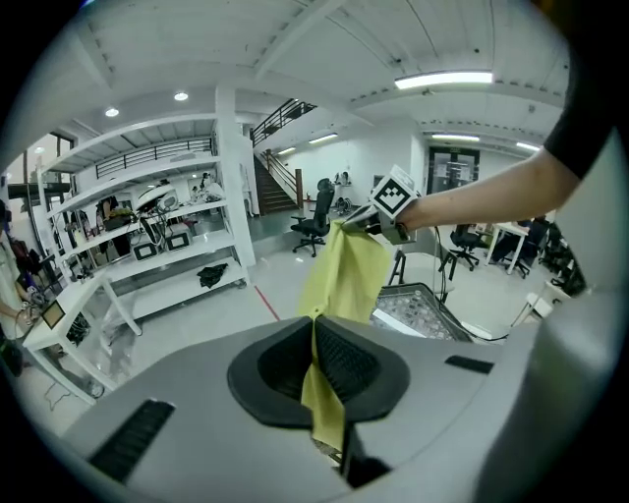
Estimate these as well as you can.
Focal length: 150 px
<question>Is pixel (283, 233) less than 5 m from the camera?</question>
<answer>yep</answer>
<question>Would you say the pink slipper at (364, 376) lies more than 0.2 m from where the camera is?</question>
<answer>not in frame</answer>
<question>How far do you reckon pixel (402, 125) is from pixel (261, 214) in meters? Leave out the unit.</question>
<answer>4.3</answer>
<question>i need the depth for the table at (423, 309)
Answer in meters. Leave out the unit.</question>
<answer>0.5</answer>
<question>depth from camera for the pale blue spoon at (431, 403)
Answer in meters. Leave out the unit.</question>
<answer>pale blue spoon not found</answer>
